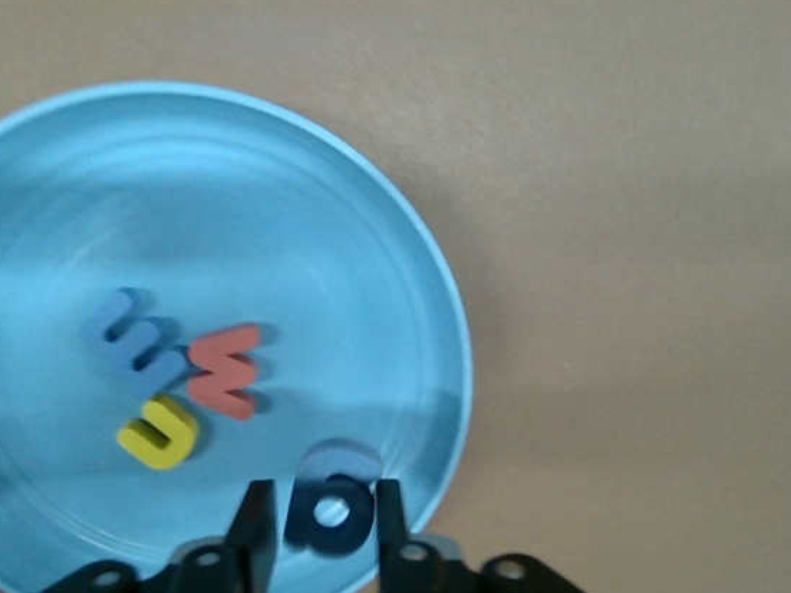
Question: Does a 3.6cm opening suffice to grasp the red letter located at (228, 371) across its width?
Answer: yes

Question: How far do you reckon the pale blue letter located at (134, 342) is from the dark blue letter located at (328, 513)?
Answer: approximately 9.4cm

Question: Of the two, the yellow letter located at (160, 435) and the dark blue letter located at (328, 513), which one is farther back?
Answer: the yellow letter

